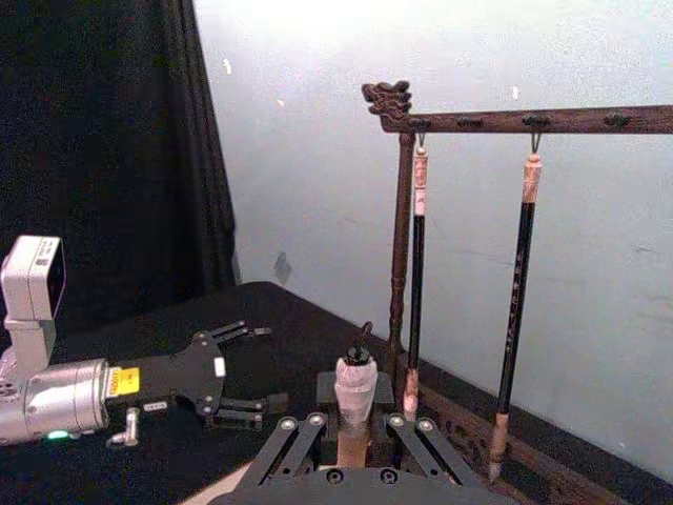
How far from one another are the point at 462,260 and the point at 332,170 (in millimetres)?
261

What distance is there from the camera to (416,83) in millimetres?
501

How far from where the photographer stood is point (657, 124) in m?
0.198

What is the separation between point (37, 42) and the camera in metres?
0.713

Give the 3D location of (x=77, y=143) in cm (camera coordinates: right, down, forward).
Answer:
(-48.5, -20.7, 77.5)

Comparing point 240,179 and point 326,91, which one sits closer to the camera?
point 326,91

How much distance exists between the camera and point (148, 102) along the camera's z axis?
0.847 meters

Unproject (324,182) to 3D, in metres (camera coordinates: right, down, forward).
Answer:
(-0.016, -0.117, 0.688)

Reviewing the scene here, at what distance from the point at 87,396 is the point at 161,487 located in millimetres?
152

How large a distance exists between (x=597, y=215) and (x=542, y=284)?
0.094 m

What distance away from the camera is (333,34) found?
585 mm

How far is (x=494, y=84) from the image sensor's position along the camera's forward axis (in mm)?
429

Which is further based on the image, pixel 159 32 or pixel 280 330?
pixel 159 32

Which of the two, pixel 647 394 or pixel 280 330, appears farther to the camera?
pixel 280 330

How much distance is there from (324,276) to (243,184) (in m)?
0.296

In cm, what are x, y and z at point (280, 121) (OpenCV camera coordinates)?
(-9.6, -23.5, 73.9)

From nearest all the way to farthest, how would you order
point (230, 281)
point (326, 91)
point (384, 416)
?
point (384, 416), point (326, 91), point (230, 281)

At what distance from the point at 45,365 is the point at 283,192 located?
54.2cm

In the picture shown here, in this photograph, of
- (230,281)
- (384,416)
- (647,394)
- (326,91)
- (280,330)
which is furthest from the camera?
(230,281)

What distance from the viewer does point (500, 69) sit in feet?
1.379

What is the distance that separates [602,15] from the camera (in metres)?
0.346

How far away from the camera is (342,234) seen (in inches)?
27.14

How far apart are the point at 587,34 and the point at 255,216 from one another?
672mm
